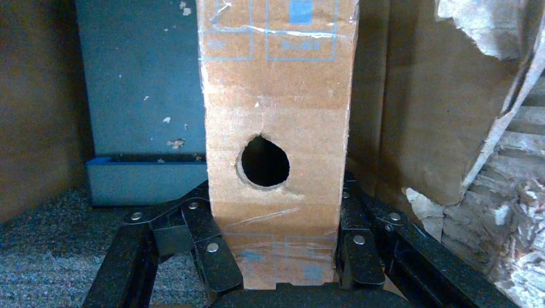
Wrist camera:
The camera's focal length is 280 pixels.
(1) the depth at the surface at (338, 156)? Tell me briefly.
Solution: The distance between the lens and the surface at (338, 156) is 3.8 in.
